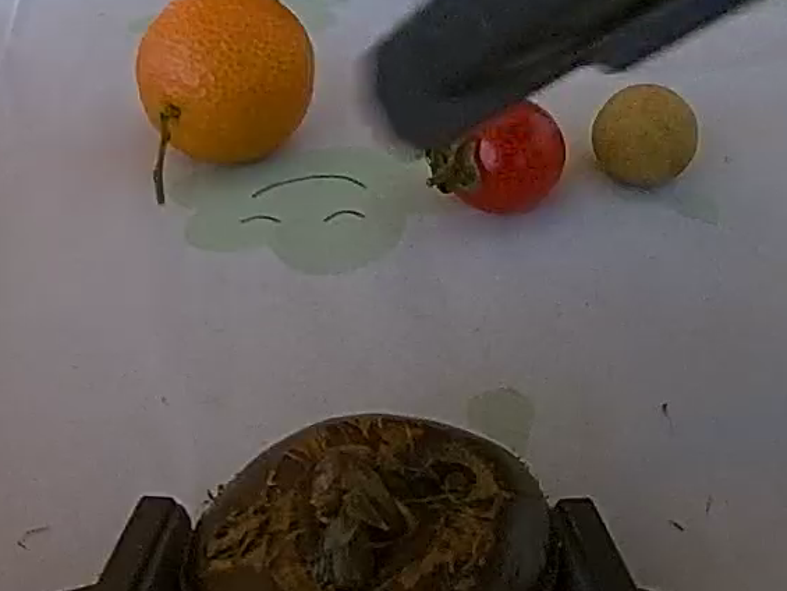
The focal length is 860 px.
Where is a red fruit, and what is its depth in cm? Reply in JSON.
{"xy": [506, 163], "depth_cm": 17.4}
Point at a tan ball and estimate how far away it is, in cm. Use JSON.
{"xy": [645, 133], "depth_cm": 18.5}
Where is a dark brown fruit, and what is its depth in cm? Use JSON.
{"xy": [373, 566], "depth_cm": 9.7}
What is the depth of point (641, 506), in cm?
13.0
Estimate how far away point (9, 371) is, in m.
0.151
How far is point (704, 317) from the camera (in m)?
0.162
